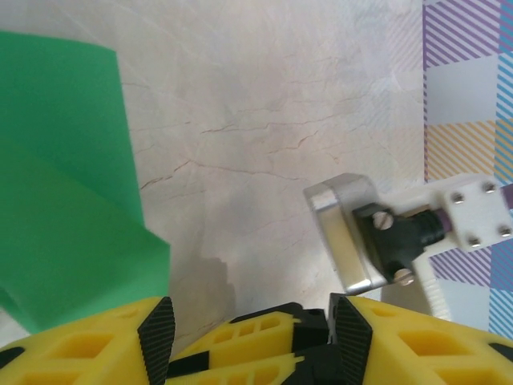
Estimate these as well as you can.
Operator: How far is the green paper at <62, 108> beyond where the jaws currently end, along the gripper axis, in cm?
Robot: 4 cm
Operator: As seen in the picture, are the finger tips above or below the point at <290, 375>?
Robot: above
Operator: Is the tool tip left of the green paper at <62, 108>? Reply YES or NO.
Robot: NO
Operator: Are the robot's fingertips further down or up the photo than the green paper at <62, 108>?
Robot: down
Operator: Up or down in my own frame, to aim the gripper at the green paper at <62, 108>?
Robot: up
